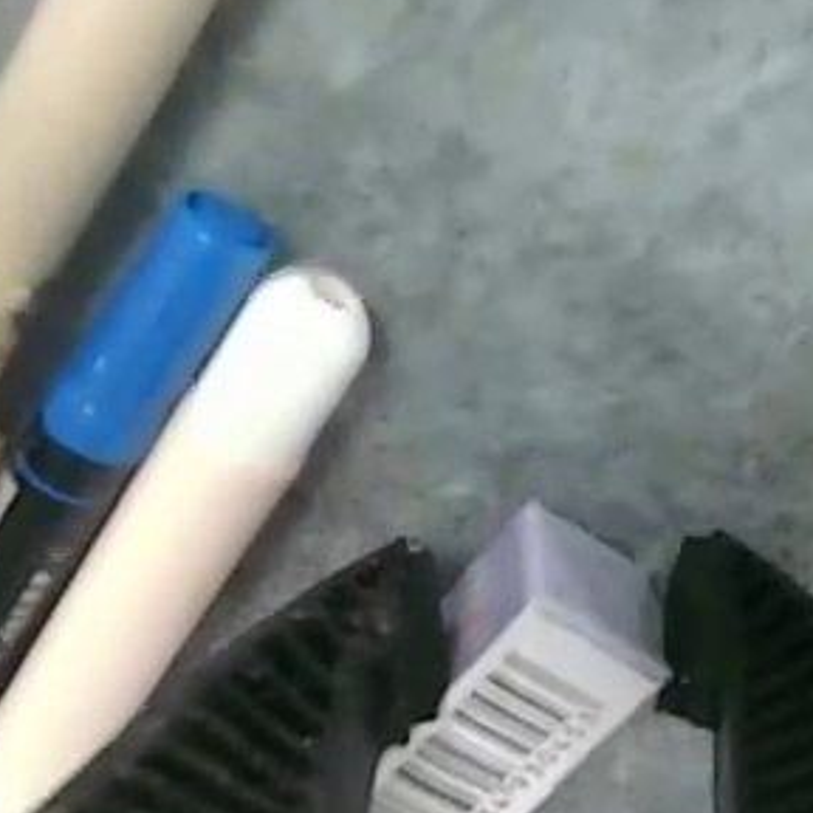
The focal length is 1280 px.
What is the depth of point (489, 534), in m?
0.130
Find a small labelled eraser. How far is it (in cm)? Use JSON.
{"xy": [503, 704], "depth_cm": 12.4}
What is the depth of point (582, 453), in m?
0.123
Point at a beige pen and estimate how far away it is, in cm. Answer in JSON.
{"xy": [69, 128], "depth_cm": 10.4}
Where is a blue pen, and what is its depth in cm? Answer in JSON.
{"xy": [108, 362], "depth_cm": 11.4}
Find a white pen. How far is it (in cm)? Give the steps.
Location: (182, 551)
Opposite edges: (69, 590), (170, 659)
Size in pixels = sqrt((170 - 69)**2 + (659 - 590)**2) = 122 px
Actual size ~ 1.2 cm
Distance = focal length * actual size / size in pixels = 1280 * 1.2 / 122 = 12.6 cm
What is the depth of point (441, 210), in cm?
11.3
